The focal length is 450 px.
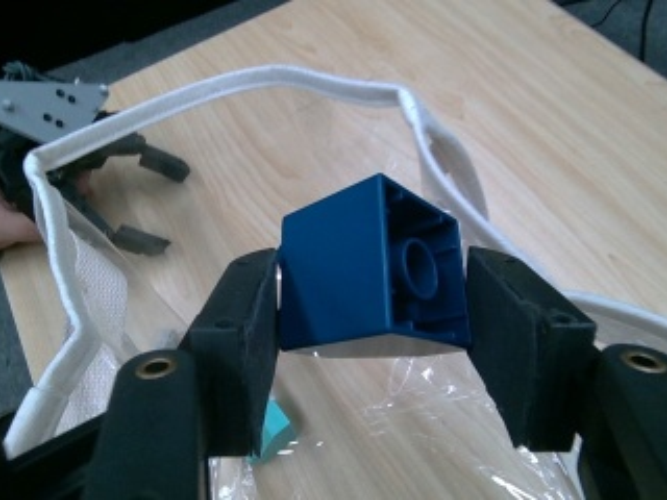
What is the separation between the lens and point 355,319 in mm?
86

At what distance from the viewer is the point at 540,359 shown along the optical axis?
7.0 centimetres

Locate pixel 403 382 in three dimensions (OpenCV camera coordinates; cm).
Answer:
(4.8, 9.1, 31.1)

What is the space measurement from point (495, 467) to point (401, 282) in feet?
0.819

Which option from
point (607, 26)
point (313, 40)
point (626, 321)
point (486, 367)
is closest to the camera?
point (486, 367)

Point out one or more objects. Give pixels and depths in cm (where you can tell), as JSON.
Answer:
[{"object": "teal brick", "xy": [274, 428]}, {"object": "clear plastic bag", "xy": [105, 136]}, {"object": "blue brick", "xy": [374, 263], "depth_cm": 8.6}]

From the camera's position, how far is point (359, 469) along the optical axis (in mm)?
288

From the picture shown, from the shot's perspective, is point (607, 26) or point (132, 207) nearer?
point (132, 207)

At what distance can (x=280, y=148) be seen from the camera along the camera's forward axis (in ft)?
1.361

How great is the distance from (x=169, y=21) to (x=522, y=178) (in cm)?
144.5

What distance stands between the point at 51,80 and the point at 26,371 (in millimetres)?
955

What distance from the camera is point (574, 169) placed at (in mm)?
381

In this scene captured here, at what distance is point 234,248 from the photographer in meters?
0.370

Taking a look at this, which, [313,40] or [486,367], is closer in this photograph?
[486,367]

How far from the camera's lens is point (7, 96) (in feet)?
0.857

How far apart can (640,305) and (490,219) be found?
122 millimetres

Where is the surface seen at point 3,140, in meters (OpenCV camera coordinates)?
(-0.212, -0.070, 0.289)

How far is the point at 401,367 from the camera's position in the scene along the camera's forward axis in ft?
1.036
